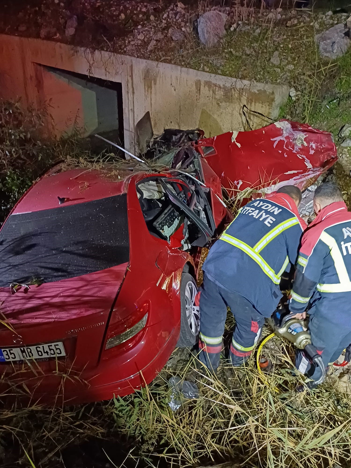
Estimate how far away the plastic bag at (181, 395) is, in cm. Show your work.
Opposite edges: (175, 376), (175, 411)
Real span ≈ 28.1 cm
Span in pixels = 411 − 376 = 35 px
Focal length ≈ 320 px
Distance from the camera = focal length × real span / span in pixels = 320 × 28.1 / 35 = 256.9 cm
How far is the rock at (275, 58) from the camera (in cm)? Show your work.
Opposite edges: (276, 50), (276, 65)
Real span ≈ 26.8 cm
Span in pixels = 65 − 50 = 15 px
Distance from the camera = focal length × real span / span in pixels = 320 × 26.8 / 15 = 571.7 cm
